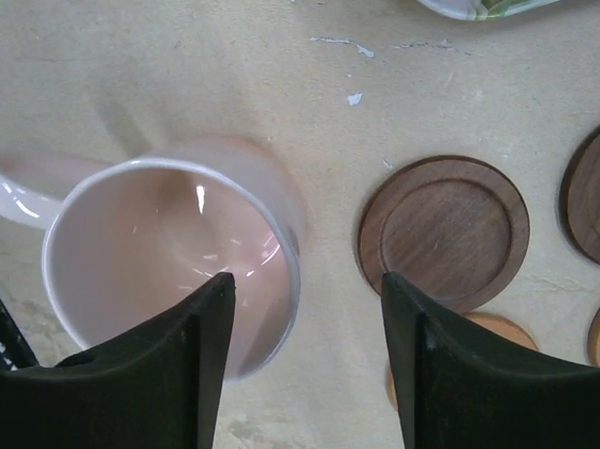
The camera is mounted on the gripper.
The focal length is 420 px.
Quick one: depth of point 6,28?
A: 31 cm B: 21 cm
B
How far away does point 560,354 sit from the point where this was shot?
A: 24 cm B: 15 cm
A
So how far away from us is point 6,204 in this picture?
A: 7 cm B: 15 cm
B
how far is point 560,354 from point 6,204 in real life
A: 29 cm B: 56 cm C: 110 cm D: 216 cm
A
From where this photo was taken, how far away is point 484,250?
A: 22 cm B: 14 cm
A
